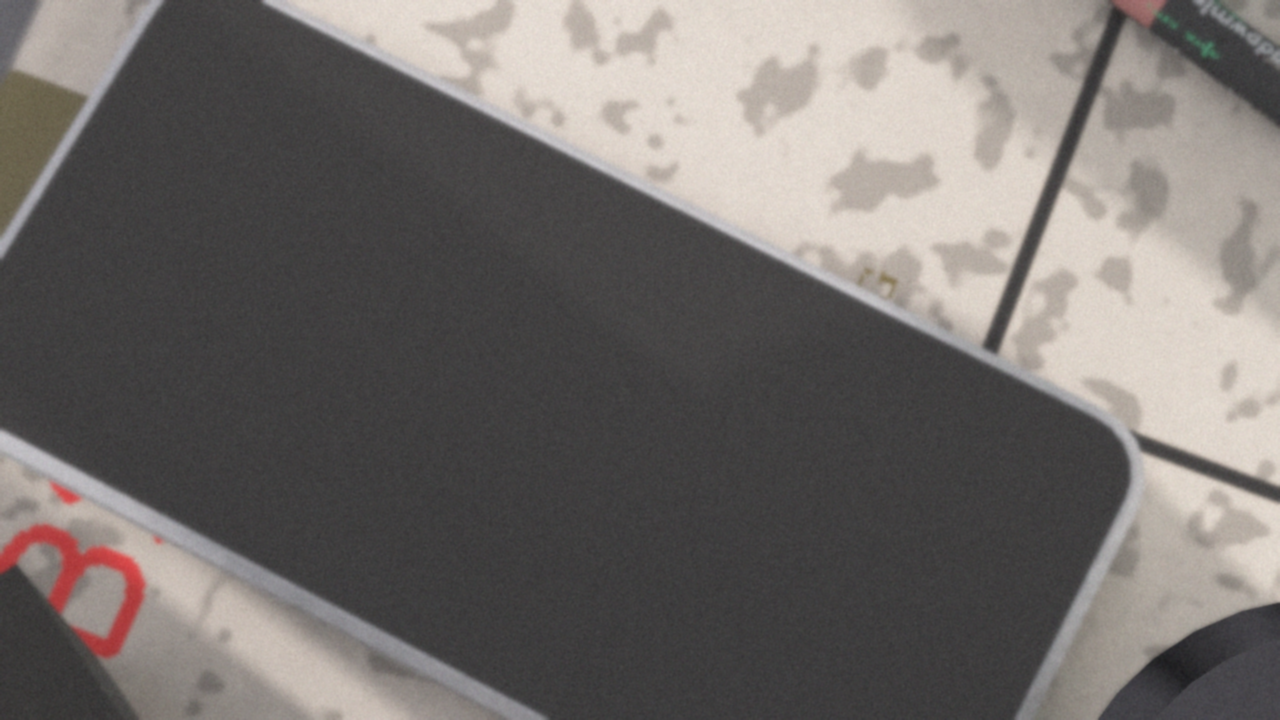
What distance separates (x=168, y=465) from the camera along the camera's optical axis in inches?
16.37

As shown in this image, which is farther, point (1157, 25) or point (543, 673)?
point (1157, 25)

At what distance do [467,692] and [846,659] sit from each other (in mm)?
49

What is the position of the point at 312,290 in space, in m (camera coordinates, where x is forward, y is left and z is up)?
(0.423, 0.044, 0.009)

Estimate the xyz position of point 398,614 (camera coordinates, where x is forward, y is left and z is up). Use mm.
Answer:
(410, 31, -33)

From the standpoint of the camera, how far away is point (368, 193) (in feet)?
1.400

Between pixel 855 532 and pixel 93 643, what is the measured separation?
10.2 centimetres

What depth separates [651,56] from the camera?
44.1 centimetres

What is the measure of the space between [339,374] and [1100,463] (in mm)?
101

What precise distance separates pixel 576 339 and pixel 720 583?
0.126ft

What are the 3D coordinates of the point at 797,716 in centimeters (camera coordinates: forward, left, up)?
(40.6, -2.0, -4.6)

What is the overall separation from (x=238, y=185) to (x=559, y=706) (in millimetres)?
84

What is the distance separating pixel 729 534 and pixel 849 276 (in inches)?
1.68

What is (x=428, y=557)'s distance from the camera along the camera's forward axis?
1.352 feet

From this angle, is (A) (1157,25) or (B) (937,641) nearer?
(B) (937,641)

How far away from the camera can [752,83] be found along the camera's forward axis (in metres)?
0.440

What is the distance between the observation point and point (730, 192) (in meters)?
0.435

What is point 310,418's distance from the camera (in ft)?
1.370

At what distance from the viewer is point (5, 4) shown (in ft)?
4.622

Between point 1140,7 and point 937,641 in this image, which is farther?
point 1140,7

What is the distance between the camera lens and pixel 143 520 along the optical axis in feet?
1.362
